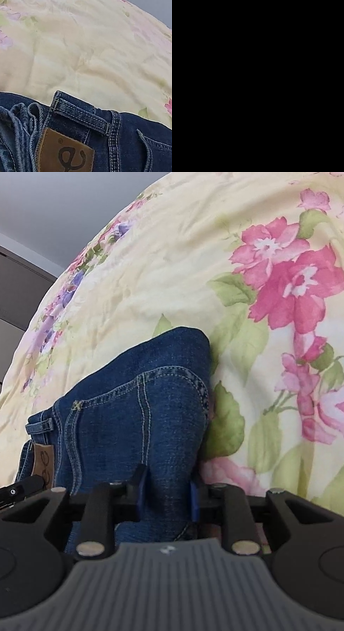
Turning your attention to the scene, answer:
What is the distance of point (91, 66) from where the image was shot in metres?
0.327

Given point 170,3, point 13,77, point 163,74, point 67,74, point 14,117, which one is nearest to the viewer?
point 14,117

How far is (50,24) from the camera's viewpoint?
33.4 centimetres

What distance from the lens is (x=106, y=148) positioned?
0.195 metres

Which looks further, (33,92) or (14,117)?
(33,92)

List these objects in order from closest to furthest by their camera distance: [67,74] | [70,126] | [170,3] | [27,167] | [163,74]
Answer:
[27,167] < [70,126] < [67,74] < [163,74] < [170,3]

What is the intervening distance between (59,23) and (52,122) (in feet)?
0.762

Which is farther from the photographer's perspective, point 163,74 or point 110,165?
point 163,74

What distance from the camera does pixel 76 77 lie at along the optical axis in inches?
11.52

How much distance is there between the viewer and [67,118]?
179 mm

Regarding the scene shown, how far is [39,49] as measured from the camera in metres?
0.280

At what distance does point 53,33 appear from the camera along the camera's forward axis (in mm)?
323

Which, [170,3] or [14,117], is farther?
[170,3]

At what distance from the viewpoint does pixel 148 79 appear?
41.7 cm

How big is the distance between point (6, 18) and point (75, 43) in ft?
0.359

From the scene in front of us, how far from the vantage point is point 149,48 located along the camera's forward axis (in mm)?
554

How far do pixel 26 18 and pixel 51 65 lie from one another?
0.091 metres

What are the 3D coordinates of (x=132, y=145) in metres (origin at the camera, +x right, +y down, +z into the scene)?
(0.048, 0.057, 0.215)

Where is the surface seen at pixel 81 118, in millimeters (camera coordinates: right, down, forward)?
(-4, 27, 187)

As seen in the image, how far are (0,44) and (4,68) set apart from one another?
0.121 ft

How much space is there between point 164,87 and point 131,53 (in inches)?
3.65

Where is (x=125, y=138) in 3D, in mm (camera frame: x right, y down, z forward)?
(39, 49, 213)

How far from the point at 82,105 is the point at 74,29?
0.703ft
